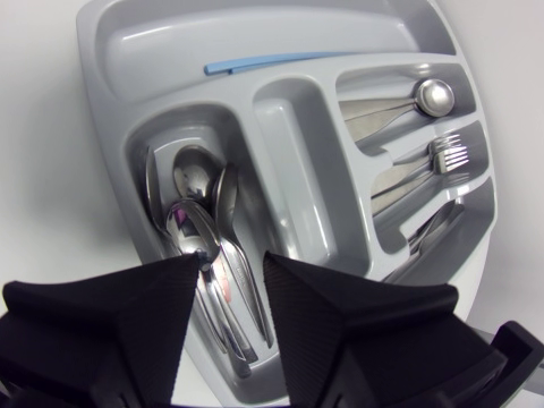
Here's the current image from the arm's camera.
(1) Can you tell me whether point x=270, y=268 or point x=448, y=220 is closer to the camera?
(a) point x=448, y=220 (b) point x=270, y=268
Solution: b
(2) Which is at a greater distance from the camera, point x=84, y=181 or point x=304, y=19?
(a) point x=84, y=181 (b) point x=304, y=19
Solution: b
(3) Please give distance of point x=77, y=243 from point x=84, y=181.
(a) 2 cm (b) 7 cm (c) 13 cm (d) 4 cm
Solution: d
